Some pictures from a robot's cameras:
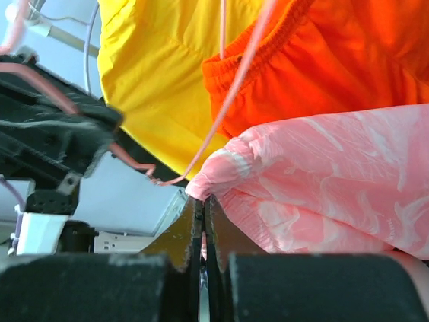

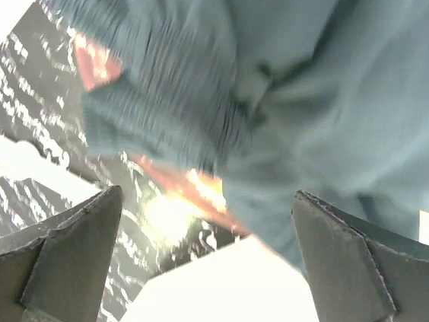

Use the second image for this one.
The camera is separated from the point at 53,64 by 45 cm.
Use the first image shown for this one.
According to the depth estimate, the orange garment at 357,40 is 36 cm from the camera.
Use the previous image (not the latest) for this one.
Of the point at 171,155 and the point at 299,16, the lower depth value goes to the point at 299,16.
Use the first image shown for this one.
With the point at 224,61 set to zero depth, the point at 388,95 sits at 13 cm.
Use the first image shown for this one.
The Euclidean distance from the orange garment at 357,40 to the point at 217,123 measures 20 cm.
